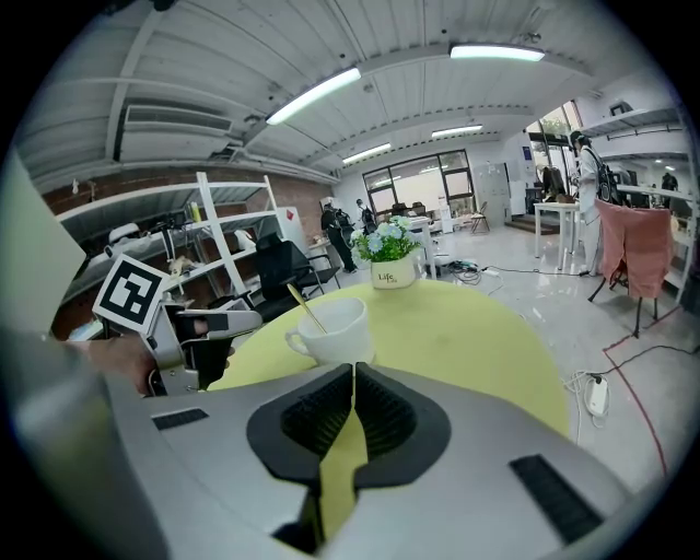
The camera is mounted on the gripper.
Say the depth of the spot at (x=378, y=163). In cm, please. Leave out the unit.
491
Can you tell how much farther the camera is from the spot at (x=288, y=133) than from the spot at (x=207, y=221), in cm? Leave out the unit.
106
Tell me the distance from the camera to the spot at (x=317, y=186). In cm, please. Leave out the unit.
477
How far does the spot at (x=347, y=187) lie from the point of view of this shot, in cm? Leave out the unit.
539
If I'm looking through this camera, how far away is the spot at (x=428, y=275), in cm? Leave out the unit.
233
